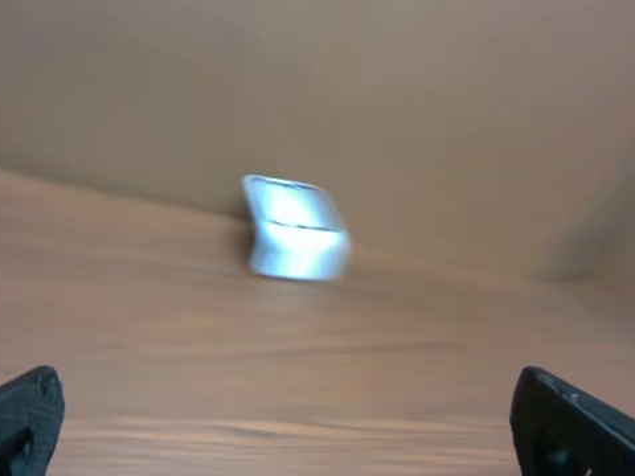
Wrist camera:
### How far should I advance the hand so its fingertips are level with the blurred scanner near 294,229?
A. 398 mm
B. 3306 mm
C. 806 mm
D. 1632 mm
A. 398 mm

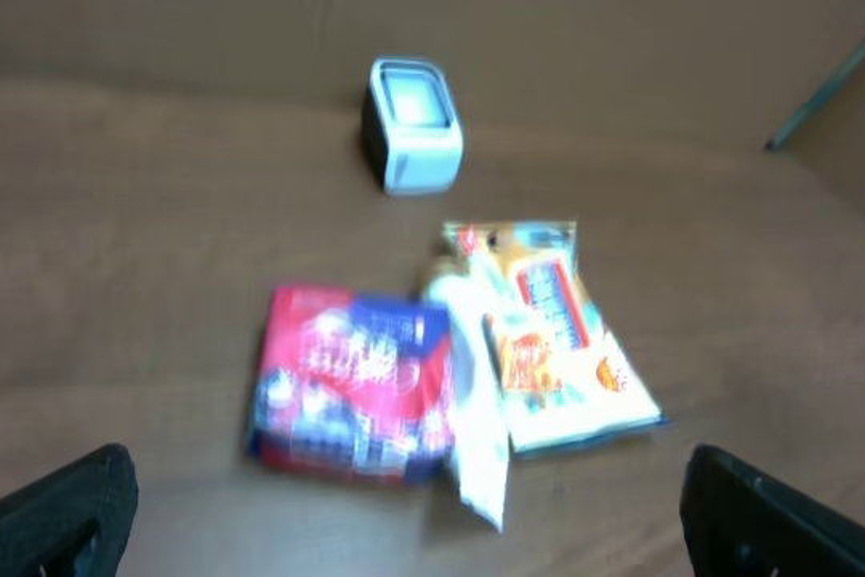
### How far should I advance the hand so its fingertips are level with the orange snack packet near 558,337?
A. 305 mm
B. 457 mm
A. 305 mm

